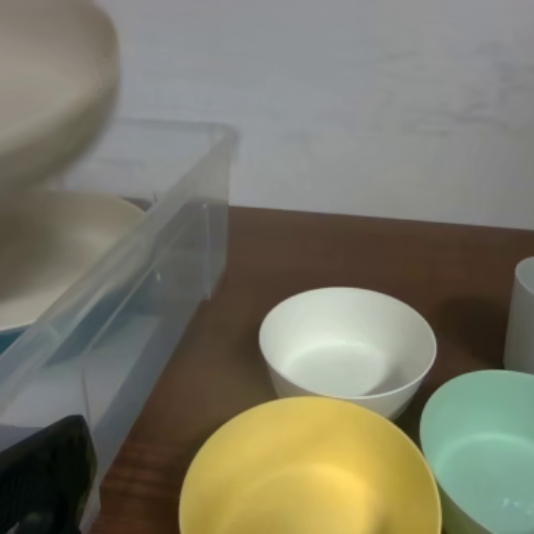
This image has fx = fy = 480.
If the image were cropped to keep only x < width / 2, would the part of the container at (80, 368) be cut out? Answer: No.
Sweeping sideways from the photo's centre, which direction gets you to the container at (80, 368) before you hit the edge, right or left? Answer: Left.
